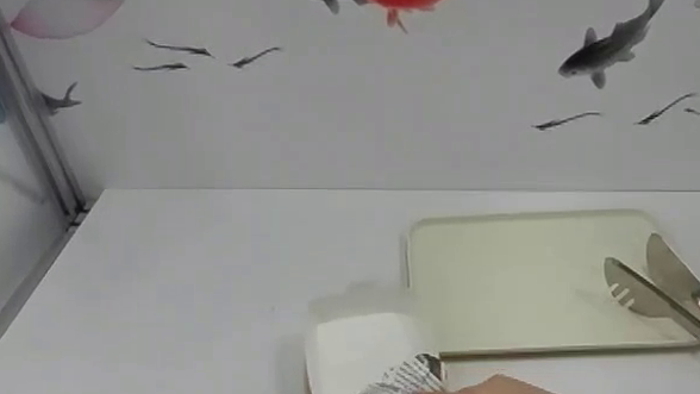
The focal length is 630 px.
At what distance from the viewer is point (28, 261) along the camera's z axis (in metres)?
0.866

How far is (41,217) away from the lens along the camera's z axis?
90.2 centimetres

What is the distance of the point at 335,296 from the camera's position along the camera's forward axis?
64.0cm

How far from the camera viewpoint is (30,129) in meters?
0.863

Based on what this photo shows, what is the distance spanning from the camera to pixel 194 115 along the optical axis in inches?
33.88

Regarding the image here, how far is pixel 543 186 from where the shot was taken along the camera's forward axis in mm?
842

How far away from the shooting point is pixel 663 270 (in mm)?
668

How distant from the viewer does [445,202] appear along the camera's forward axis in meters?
0.845
